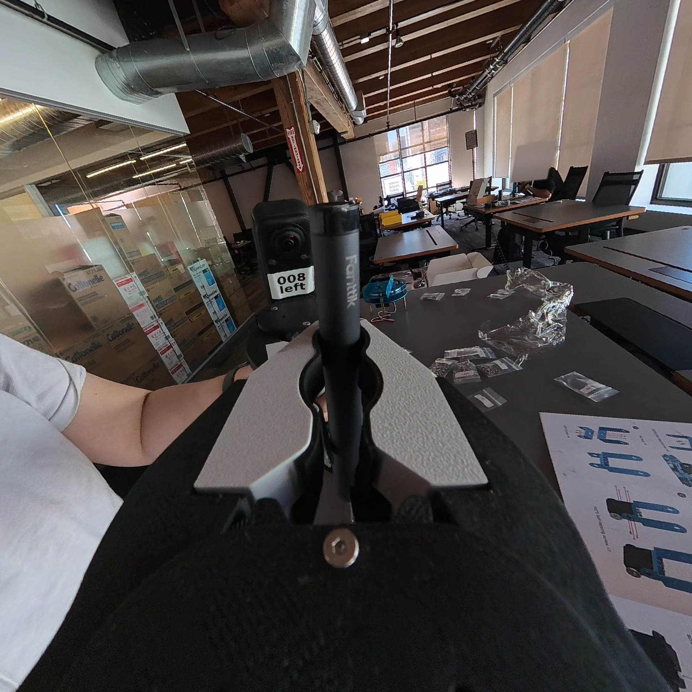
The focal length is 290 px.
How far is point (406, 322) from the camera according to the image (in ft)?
2.407

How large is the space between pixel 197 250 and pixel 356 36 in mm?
3599

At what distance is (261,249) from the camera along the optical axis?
218 millimetres

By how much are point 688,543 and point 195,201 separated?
4.441 metres

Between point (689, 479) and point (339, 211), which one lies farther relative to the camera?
point (689, 479)

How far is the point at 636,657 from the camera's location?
0.138ft

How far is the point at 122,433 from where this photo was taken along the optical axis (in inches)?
14.82

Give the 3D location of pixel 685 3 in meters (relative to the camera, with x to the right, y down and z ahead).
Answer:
(3.527, -3.560, 3.017)

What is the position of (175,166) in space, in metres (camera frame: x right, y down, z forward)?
(-1.975, -2.084, 3.367)

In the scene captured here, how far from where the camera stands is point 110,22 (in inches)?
104.93

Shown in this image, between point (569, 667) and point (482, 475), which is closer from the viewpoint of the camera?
point (569, 667)

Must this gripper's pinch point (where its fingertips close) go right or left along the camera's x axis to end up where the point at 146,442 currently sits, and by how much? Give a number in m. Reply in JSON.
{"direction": "left", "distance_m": 0.263}

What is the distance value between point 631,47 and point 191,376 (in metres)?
6.585

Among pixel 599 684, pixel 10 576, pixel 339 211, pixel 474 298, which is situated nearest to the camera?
pixel 599 684

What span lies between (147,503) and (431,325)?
67.6 cm

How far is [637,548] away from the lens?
238 millimetres

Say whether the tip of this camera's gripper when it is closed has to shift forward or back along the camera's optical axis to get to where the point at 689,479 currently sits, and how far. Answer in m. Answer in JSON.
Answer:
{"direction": "forward", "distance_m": 0.126}

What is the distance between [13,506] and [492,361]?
2.009ft

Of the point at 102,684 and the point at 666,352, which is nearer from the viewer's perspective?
the point at 102,684

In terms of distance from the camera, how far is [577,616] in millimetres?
44

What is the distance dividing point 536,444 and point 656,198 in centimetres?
568.3

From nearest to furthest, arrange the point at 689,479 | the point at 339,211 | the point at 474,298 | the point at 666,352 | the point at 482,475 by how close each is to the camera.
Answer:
1. the point at 482,475
2. the point at 339,211
3. the point at 689,479
4. the point at 666,352
5. the point at 474,298

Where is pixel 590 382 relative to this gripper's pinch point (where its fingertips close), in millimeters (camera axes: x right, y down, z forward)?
(356, 66, 268)

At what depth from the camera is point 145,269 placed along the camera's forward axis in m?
2.772

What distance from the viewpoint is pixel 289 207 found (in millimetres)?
207

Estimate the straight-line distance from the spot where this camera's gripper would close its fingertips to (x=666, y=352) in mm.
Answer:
568

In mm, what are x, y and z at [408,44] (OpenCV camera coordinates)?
(1040, -4986, 4801)
